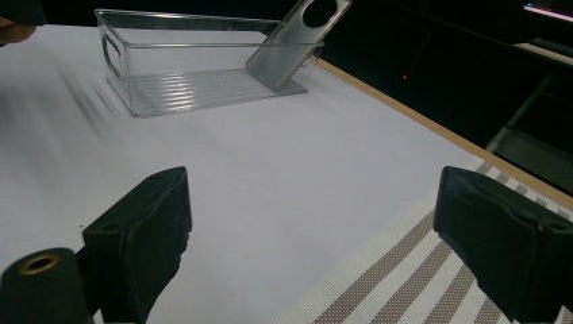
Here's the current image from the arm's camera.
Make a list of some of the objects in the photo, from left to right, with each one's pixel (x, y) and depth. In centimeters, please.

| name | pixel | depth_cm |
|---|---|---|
| clear plastic bin | [158, 64] | 28.3 |
| gray phone case | [292, 42] | 41.9 |
| striped placemat | [407, 273] | 21.4 |

